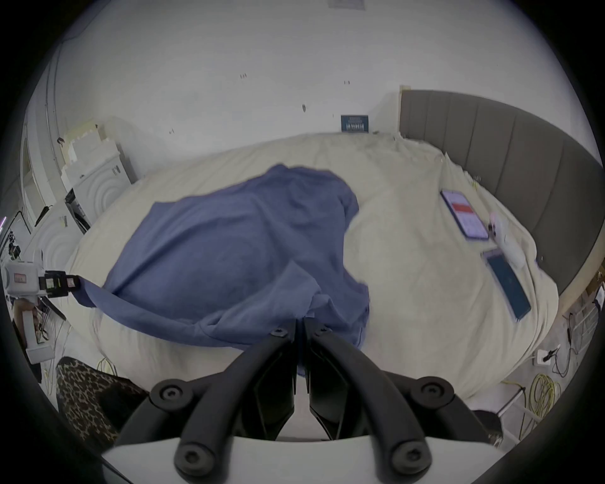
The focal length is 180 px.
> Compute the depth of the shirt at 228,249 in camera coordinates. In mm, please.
308
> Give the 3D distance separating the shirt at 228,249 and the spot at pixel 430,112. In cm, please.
90.2
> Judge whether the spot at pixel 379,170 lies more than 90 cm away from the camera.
no
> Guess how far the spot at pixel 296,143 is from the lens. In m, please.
0.789
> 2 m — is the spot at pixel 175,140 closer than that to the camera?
yes
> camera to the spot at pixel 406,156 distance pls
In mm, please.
526
